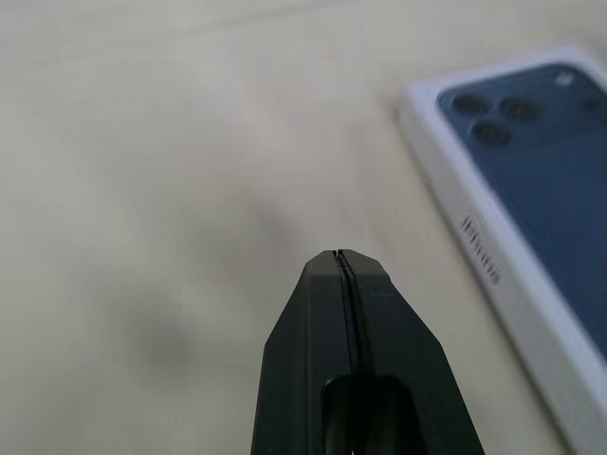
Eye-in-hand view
What's the z-distance of the point at <361, 169> from the camera? Round it. 16 cm
What's the z-distance of the point at <529, 130> from the camera? Round it. 14 cm
What's the z-distance of the point at <535, 224> from the camera? Round it. 12 cm
